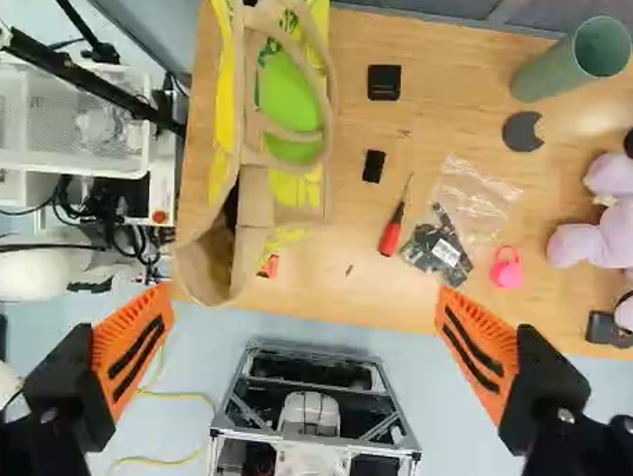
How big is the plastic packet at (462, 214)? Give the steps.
Real size ≈ 21.3 cm
Edges: (431, 272), (484, 174)
Size in pixels = sqrt((484 - 431)^2 + (272 - 174)^2) = 111 px
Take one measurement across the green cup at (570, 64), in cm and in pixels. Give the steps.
Real size ≈ 7.3 cm
Edges: (562, 39), (578, 87)
Size in pixels = sqrt((578 - 562)^2 + (87 - 39)^2) = 51 px
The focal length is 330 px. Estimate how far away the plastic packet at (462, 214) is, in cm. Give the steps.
Distance = focal length * real size / size in pixels = 330 * 21.3 / 111 = 63.3 cm
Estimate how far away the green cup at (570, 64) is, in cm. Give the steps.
Distance = focal length * real size / size in pixels = 330 * 7.3 / 51 = 47.2 cm
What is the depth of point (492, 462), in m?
1.395
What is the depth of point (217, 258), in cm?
45.5
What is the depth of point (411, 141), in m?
0.634
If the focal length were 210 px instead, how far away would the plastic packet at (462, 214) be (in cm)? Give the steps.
Distance = focal length * real size / size in pixels = 210 * 21.3 / 111 = 40.3 cm
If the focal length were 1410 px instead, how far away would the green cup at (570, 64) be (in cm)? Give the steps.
Distance = focal length * real size / size in pixels = 1410 * 7.3 / 51 = 201.8 cm
